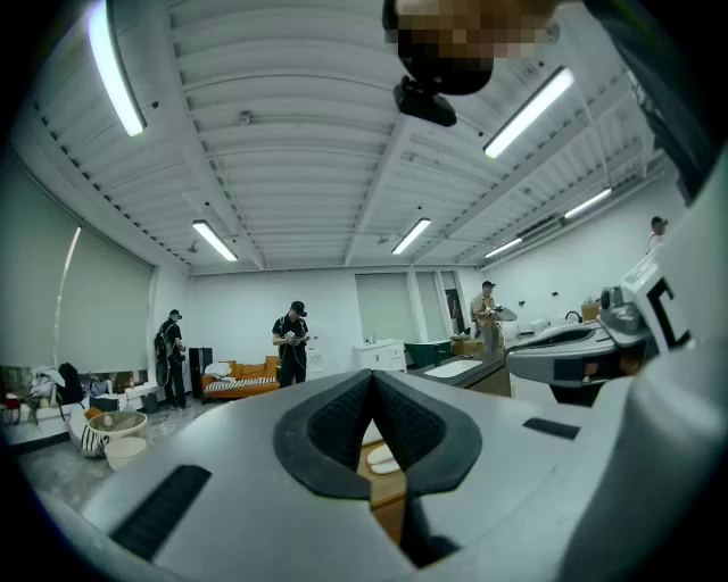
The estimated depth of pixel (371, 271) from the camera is 4.33 metres.
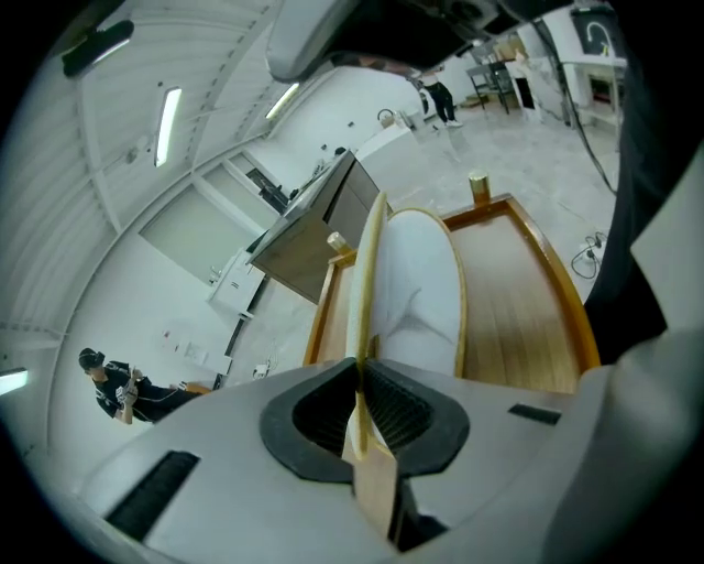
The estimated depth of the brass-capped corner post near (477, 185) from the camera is 0.16 metres.
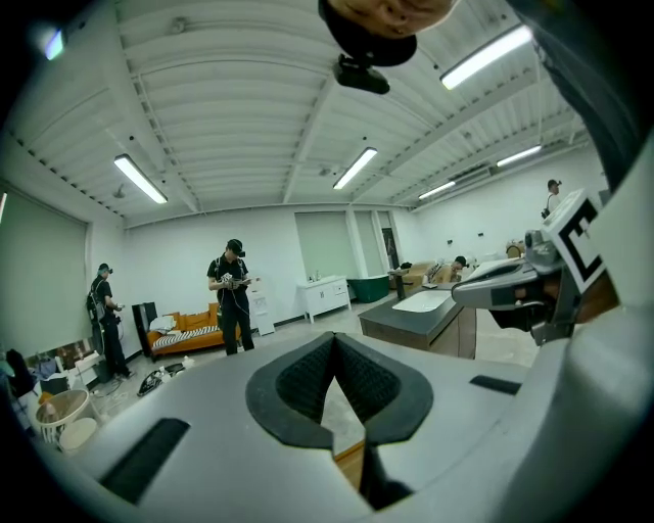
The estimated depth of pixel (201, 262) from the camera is 2.53 metres.
